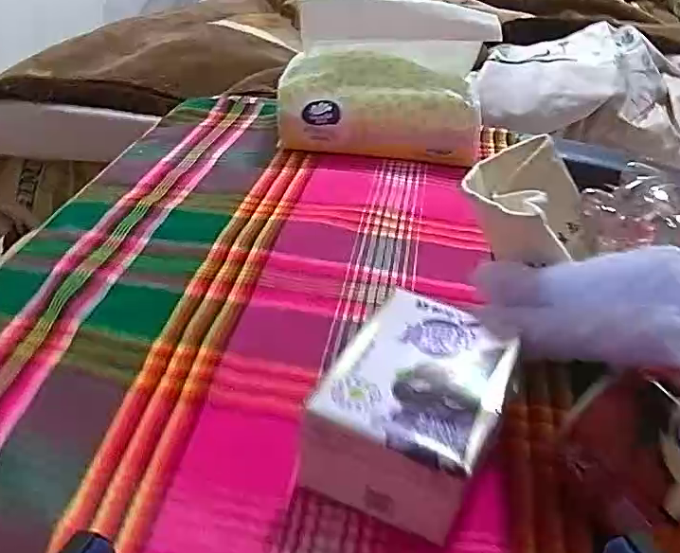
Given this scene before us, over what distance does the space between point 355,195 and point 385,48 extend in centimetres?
11.6

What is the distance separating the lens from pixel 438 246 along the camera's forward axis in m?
0.305

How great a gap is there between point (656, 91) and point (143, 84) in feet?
2.111

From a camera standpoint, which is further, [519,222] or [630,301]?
[519,222]

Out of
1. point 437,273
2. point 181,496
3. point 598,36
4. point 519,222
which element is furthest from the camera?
point 598,36

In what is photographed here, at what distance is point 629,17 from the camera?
1.294 m

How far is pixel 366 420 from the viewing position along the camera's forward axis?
0.155m

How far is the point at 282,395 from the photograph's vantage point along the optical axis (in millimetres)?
211

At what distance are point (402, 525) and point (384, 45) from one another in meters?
0.318

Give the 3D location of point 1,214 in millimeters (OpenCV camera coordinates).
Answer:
(-431, -94, 658)

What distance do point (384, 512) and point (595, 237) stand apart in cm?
12.7

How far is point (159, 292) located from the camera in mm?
259

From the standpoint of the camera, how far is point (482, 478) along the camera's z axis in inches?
7.25

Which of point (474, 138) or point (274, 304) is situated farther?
point (474, 138)

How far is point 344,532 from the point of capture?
16.5 centimetres

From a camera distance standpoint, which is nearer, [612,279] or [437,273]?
[612,279]

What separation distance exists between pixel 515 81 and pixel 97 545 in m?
0.604

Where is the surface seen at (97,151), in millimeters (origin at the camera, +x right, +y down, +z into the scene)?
(-256, -140, 576)

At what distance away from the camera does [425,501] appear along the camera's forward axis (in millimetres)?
154

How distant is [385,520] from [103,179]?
29.3cm

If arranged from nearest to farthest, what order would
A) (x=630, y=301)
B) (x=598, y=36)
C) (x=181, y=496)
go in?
(x=630, y=301), (x=181, y=496), (x=598, y=36)

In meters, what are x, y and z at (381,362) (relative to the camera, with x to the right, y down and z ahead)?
(0.013, 0.026, 0.177)

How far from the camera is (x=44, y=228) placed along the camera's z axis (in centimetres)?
30.6
